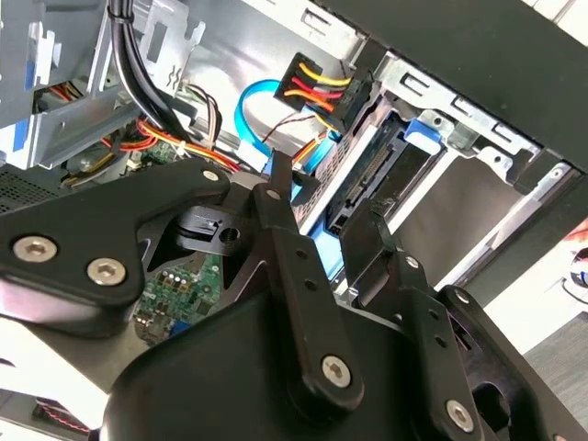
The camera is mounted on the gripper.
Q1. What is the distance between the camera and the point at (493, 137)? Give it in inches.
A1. around 6.2 in

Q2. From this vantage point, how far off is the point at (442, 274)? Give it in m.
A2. around 0.217 m

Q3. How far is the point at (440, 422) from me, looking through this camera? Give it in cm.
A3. around 6.4 cm

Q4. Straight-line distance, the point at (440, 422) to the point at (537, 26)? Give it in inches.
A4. around 5.5 in

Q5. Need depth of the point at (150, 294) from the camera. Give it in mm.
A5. around 429 mm

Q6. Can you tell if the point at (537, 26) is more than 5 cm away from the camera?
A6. yes

